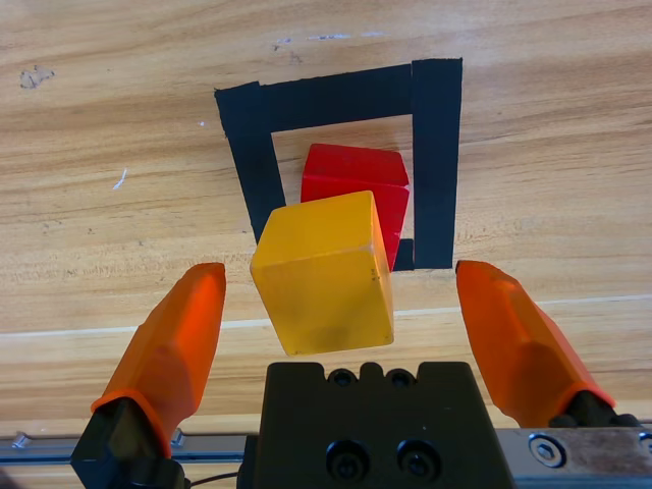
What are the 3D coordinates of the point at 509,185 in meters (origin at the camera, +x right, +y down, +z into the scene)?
(0.086, -0.031, 0.185)

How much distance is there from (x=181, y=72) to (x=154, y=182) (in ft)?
0.182

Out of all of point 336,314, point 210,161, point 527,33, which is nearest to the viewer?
point 336,314

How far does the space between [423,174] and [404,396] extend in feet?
0.426

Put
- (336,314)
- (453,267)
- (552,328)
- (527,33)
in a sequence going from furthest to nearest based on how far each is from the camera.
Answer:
(453,267) > (527,33) > (336,314) > (552,328)

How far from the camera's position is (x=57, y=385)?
0.288m

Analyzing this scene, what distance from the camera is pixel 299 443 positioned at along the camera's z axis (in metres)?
0.067

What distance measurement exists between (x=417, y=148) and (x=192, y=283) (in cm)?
11.4

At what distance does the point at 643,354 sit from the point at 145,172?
0.983 ft

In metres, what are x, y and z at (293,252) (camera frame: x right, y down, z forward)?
(-0.010, 0.000, 0.121)

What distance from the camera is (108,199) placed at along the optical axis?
20.1 cm

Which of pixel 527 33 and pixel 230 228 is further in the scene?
pixel 230 228

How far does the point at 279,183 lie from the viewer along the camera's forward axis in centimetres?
19.1

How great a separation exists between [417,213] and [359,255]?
0.091 m

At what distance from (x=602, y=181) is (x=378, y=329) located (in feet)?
0.439

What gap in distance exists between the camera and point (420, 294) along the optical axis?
0.732 feet

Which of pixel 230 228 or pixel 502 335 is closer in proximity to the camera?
pixel 502 335

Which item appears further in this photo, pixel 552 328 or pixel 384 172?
pixel 384 172

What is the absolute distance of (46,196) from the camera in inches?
7.98

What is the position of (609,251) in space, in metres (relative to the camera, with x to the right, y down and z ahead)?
(0.144, -0.001, 0.201)

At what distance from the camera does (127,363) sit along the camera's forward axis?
3.71 inches

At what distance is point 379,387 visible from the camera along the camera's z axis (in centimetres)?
7.7

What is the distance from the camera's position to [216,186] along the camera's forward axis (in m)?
0.194
